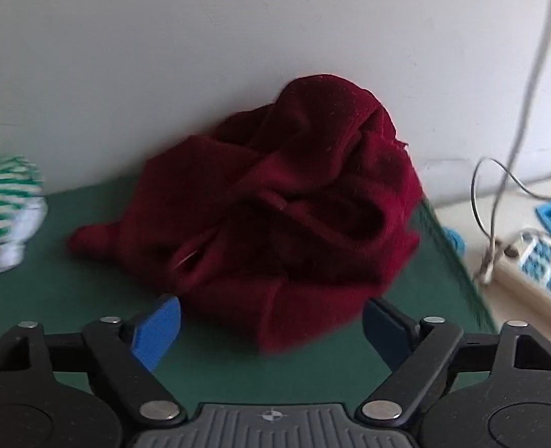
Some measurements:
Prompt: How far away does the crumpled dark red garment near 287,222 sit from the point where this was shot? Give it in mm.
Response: 274 millimeters, roughly.

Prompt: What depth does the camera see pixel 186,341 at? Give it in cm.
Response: 25.5 centimeters from the camera.

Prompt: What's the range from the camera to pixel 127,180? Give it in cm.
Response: About 38.4 centimeters from the camera.

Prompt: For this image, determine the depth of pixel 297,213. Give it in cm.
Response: Approximately 27.2 centimeters.

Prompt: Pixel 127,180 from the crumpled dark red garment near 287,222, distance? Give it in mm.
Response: Somewhere around 203 millimeters.

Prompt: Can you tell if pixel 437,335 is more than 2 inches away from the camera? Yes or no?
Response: Yes

